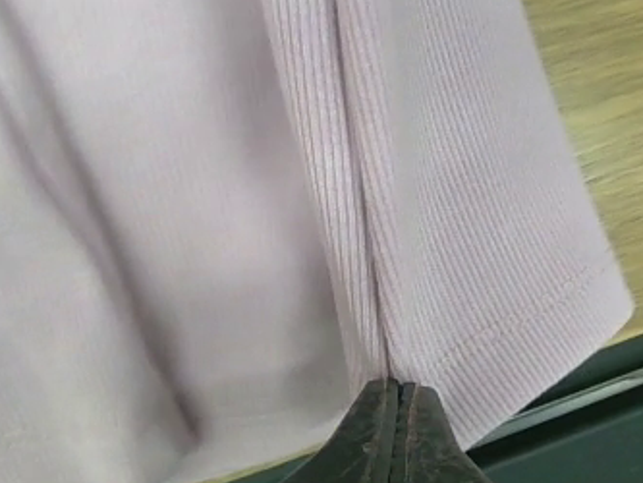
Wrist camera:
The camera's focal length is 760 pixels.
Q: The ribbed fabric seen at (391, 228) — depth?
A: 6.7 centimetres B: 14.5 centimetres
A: B
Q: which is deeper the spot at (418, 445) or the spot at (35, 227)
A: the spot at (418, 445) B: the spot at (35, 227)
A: B
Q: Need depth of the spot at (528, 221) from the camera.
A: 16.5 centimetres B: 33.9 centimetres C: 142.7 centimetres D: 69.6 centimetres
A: A
